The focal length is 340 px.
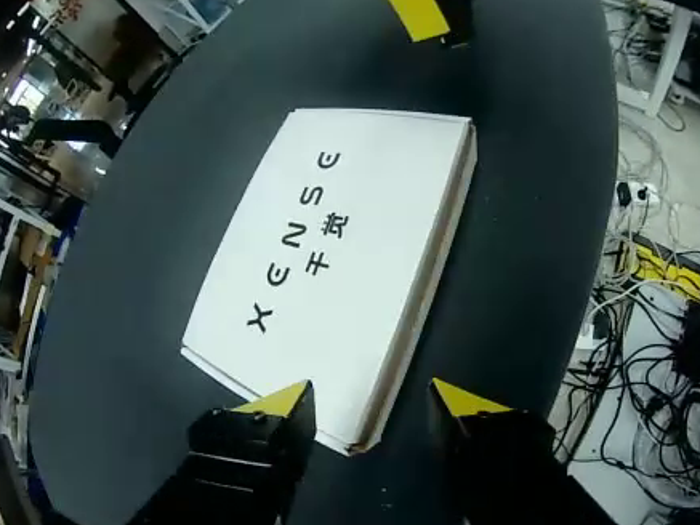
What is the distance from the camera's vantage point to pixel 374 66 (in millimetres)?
302

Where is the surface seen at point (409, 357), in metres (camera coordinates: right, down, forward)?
(0.033, 0.055, 0.185)

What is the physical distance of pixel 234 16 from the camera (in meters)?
0.533

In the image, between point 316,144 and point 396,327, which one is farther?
point 316,144

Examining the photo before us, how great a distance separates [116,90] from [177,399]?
1.751 metres

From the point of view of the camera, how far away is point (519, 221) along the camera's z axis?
0.197m

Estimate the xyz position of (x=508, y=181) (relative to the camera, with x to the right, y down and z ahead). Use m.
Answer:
(0.108, -0.056, 0.209)

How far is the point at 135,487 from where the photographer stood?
0.798 ft

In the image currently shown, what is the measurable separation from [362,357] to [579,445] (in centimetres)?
81.3

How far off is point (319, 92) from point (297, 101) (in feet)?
0.086

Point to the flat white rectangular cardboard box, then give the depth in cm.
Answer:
(330, 256), 19.0 cm

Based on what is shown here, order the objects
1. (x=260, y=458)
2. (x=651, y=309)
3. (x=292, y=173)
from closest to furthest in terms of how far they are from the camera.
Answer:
(x=260, y=458)
(x=292, y=173)
(x=651, y=309)

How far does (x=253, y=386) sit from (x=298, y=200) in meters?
0.119

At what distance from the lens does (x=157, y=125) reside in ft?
1.499

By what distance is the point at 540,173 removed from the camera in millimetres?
201

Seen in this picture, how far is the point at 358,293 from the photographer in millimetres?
176

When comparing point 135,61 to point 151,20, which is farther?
point 135,61

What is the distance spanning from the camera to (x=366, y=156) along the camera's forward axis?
8.11 inches
